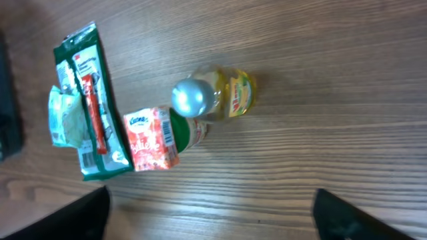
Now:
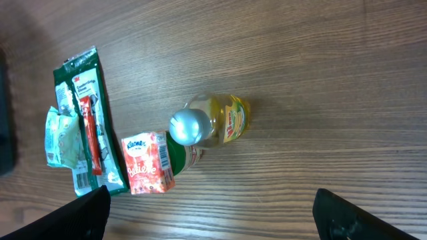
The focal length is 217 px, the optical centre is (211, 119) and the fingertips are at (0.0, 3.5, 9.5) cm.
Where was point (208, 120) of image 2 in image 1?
[213, 92]
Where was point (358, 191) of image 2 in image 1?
[369, 168]
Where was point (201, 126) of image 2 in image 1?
[205, 97]
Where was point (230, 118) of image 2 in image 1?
[236, 91]
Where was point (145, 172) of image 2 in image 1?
[148, 148]
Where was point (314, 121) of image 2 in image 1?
[325, 95]
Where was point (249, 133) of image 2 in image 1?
[255, 110]
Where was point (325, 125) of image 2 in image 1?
[336, 100]
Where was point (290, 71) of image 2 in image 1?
[300, 42]
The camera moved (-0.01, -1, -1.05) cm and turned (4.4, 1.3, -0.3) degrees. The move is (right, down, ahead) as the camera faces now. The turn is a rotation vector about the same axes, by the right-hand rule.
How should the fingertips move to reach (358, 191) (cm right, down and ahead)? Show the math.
Same point in image 1: (369, 168)
Lens distortion: small
Corrected for the turn = (369, 168) rotated by (-4.4, -1.3, 0.3) degrees = (364, 186)
Shift in x = 364 - 358 = 6 px, too small to triangulate
Depth by eye ≈ 27.7 cm
Right of the camera ≈ 19.0 cm
Down from the camera ≈ 9.3 cm
Offset = (right, down, depth) - fingertips = (19.0, 9.3, 27.7) - (0.0, 3.5, 9.5) = (19.0, 5.8, 18.2) cm
Between the fingers? no
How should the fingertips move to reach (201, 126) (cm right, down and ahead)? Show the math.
Same point in image 1: (205, 97)
Lens distortion: small
Corrected for the turn = (205, 97) rotated by (-4.4, -1.3, 0.3) degrees = (200, 114)
Shift in y = 114 - 126 = -12 px
Pixels from centre = 114 - 119 = -5 px
Depth = (focal length * move down - pixels from centre * move ahead) / shift = (217 * (-1) - (-5) * (-1.05)) / (-12) = (-217 - 5.25) / (-12) = -222.25 / (-12) = 18.5 cm
Right of the camera = (x - centre x) * depth / focal length = (201 - 211) * 18.5 / 217 = -0.9 cm
Down from the camera = (y - centre y) * depth / focal length = (126 - 119) * 18.5 / 217 = 0.6 cm
Offset = (right, down, depth) - fingertips = (-0.9, 0.6, 18.5) - (0.0, 3.5, 9.5) = (-0.9, -2.9, 9.0) cm
Between the fingers? no
